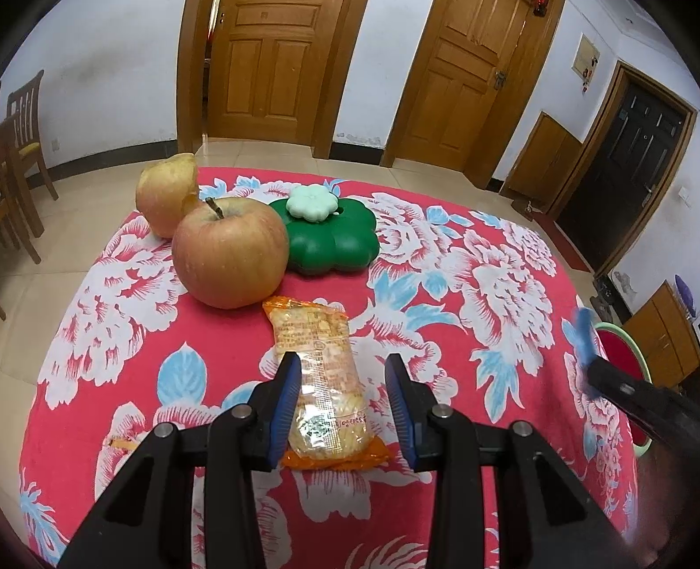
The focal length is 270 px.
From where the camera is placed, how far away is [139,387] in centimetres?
11.2

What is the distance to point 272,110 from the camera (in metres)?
1.494

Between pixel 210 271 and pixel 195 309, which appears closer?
pixel 210 271

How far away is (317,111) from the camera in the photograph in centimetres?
150.6

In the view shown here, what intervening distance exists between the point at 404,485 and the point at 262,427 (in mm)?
93

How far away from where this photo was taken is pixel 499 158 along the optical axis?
5.811 ft

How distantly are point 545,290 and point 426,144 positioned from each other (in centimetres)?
198.8

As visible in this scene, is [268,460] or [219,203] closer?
[268,460]

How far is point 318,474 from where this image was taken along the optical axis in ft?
0.362

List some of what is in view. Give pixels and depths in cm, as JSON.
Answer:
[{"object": "green flower-shaped box", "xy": [331, 236], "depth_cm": 19.3}, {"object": "whole apple", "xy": [230, 254], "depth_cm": 12.5}, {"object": "red floral tablecloth", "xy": [504, 280], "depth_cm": 25.3}, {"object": "orange snack packet", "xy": [325, 387], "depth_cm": 12.6}, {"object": "bitten apple", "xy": [166, 201], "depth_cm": 15.4}]

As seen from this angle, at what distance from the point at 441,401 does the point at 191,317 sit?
16.6 cm

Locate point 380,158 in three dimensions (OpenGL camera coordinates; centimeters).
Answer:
(20.7, 84.8, -168.8)

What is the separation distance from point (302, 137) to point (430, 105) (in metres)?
0.962

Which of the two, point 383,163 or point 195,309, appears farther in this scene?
point 383,163

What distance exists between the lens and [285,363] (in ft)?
0.356

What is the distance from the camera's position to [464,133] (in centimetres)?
183.7

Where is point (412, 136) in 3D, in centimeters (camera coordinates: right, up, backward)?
(47.7, 111.8, -180.8)

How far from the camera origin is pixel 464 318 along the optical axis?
20.2cm
